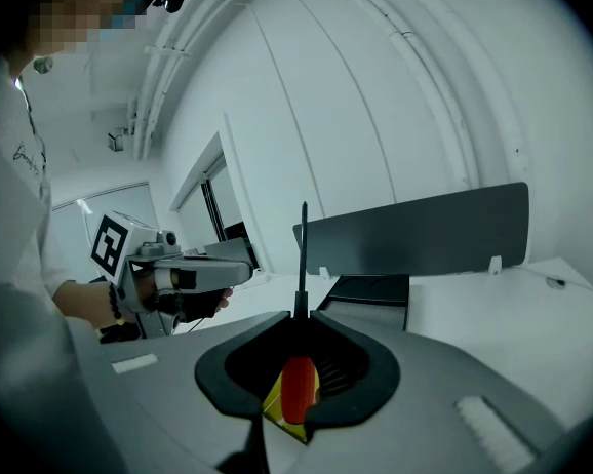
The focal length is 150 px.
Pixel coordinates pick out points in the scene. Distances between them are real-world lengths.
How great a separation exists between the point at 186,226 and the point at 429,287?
2966 mm

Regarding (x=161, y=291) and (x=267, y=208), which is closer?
(x=161, y=291)

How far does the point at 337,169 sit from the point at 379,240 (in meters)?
0.33

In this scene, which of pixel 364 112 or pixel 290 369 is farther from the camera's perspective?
pixel 364 112

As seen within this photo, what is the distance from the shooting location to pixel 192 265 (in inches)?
5.68

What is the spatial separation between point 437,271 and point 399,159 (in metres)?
0.39

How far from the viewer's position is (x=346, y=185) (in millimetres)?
587

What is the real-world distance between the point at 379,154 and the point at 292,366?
0.62m

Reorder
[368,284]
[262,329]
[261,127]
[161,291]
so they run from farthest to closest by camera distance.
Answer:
[261,127]
[368,284]
[161,291]
[262,329]

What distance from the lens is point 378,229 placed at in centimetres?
44.9

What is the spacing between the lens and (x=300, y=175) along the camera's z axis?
690 millimetres

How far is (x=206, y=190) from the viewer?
5.130ft

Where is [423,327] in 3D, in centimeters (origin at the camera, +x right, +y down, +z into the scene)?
(28.4, 20.6, 26.0)

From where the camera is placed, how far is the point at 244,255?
0.98 meters

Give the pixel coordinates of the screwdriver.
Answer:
(299,388)

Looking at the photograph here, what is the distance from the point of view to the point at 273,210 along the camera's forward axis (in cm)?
85.1

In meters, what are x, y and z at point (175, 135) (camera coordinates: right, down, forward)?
(-1.537, -1.276, 1.469)

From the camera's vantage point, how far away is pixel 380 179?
50.5cm
